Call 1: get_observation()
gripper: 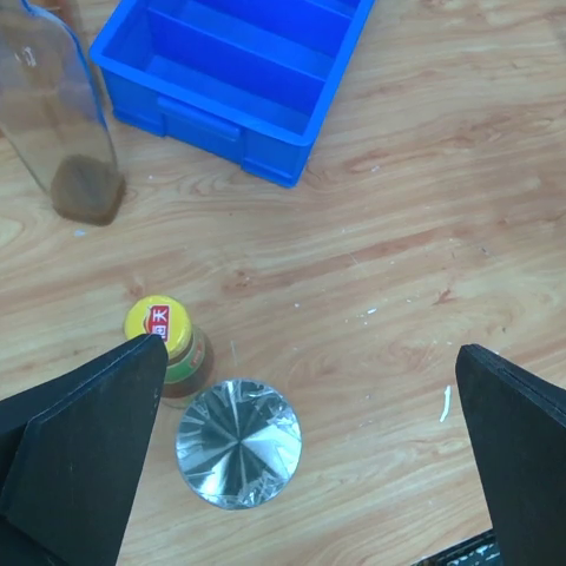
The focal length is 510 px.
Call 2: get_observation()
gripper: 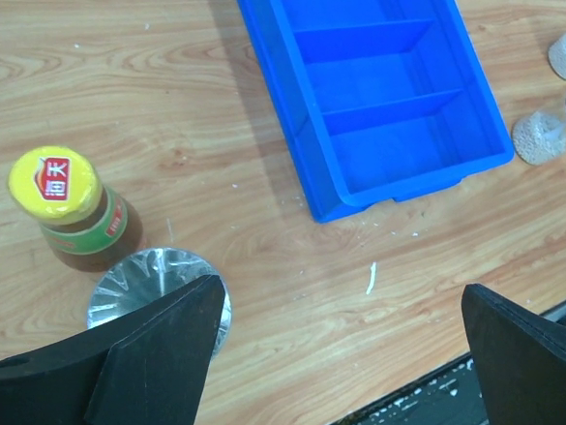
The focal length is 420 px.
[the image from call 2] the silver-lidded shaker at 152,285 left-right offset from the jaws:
Left: 9.6 cm
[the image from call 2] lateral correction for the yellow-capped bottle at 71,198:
Left
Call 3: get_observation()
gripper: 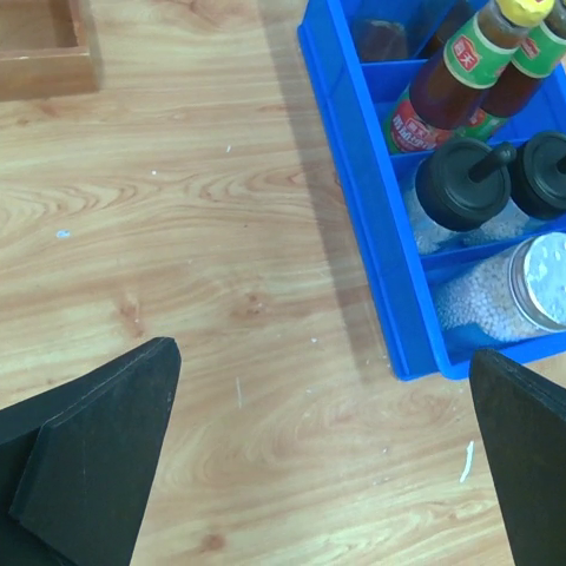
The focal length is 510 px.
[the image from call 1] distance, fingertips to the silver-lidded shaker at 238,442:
14.5 cm
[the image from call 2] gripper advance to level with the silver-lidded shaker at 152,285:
3.3 cm
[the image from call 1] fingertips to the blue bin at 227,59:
41.9 cm
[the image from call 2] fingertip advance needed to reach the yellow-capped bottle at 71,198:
4.0 cm
